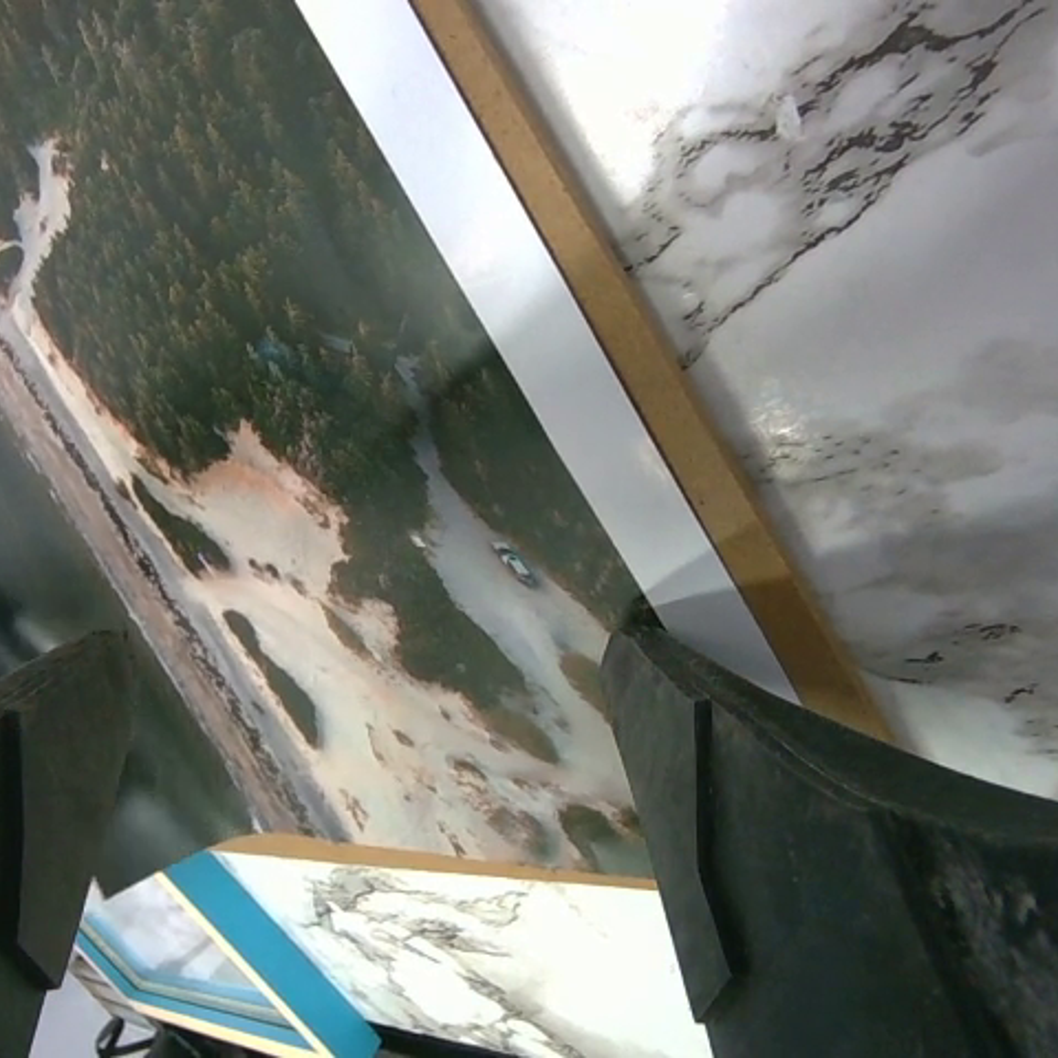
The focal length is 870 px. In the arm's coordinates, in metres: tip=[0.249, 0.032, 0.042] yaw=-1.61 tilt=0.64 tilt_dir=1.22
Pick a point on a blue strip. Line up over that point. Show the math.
Blue strip: at (208, 882)
Going straight down, the gripper lands at: (454, 565)
Gap right in the image: about -0.116 m
Gap up in the image: about -0.238 m
Image right, in the arm's axes = (cos(yaw), sin(yaw)) = (cos(-1.61), sin(-1.61)) = (-0.039, -0.999)
Image up, in the arm's axes = (-sin(yaw), cos(yaw)) = (0.999, -0.039)
Move = gap right * image right + gap up * image up = -0.116 * (-0.039, -0.999) + (-0.238) * (0.999, -0.039) = (-0.233, 0.125) m
New position = tip + move = (0.249, 0.032) + (-0.233, 0.125) = (0.016, 0.157) m
Distance to move = sqrt((-0.233)^2 + 0.125^2) = 0.264 m
Lined up already (within 0.02 m)? 0.264 >= 0.02, so no
